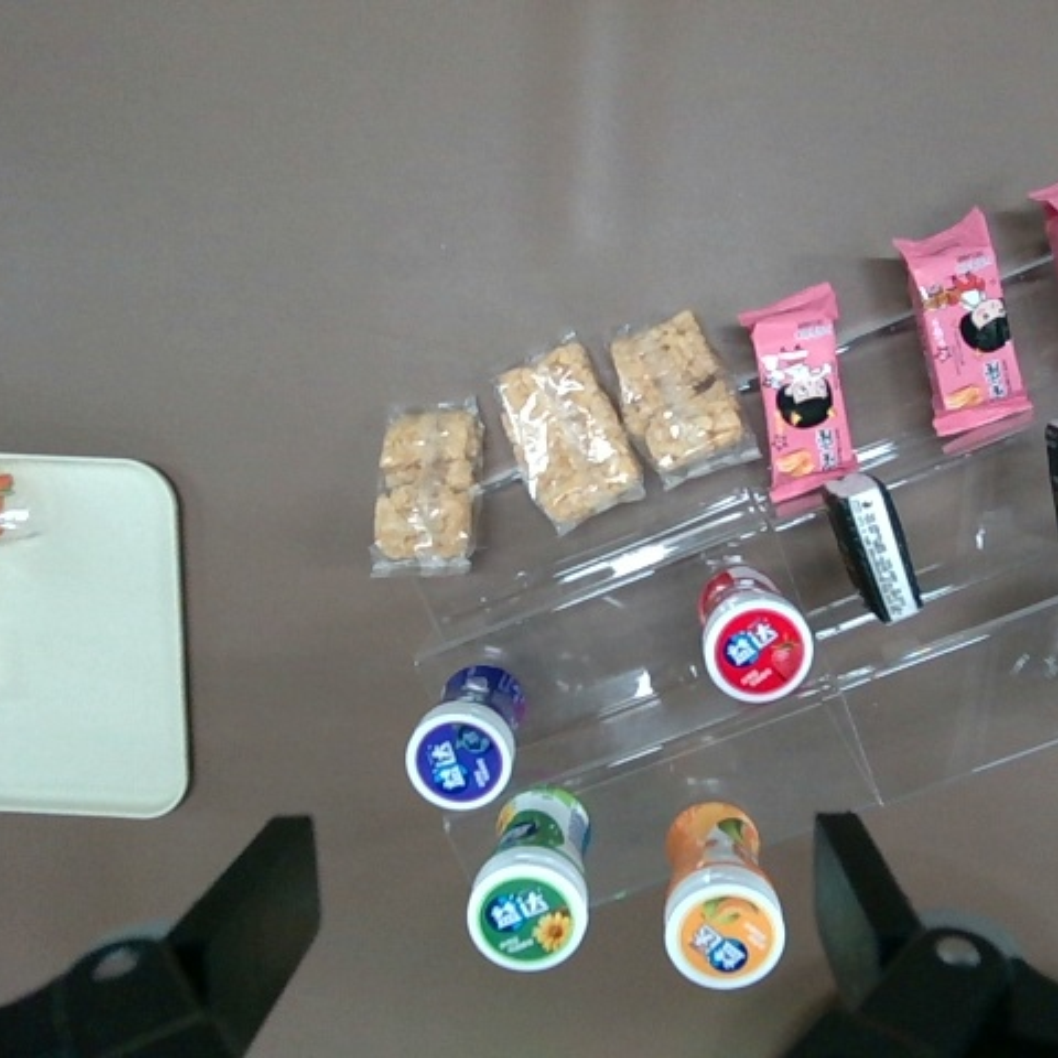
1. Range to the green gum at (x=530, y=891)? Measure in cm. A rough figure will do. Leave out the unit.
38
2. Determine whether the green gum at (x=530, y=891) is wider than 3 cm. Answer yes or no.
Yes
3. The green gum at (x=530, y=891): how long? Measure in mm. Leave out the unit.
91
